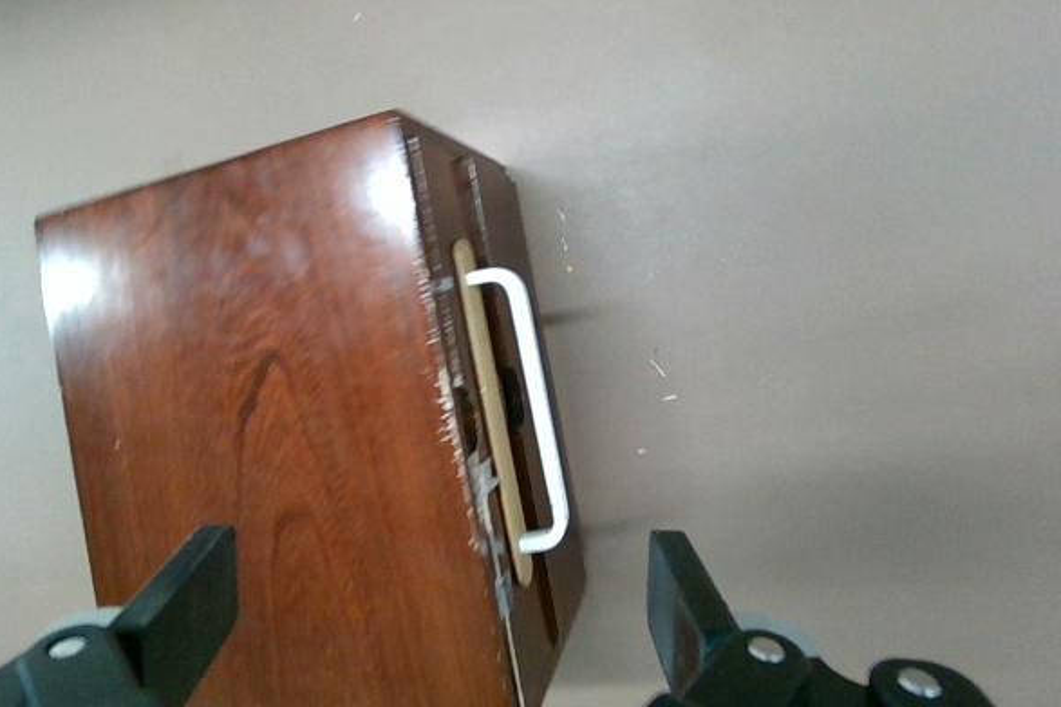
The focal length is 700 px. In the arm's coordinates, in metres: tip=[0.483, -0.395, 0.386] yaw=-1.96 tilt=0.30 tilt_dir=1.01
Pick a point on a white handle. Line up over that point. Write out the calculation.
White handle: at (541, 539)
Spot straight below the gripper: (627, 339)
Error right in the picture ~ -0.032 m
Error up in the picture ~ -0.095 m
Picture right, in the arm's axes = (cos(yaw), sin(yaw)) = (cos(-1.96), sin(-1.96)) = (-0.379, -0.925)
Picture up, in the arm's axes = (-sin(yaw), cos(yaw)) = (0.925, -0.379)
Move = error right * picture right + error up * picture up = -0.032 * (-0.379, -0.925) + (-0.095) * (0.925, -0.379) = (-0.076, 0.066) m
New position = tip + move = (0.483, -0.395) + (-0.076, 0.066) = (0.407, -0.329) m
Distance to move = sqrt((-0.076)**2 + 0.066**2) = 0.101 m
Lined up before the move (within 0.02 m)? 0.101 >= 0.02, so no
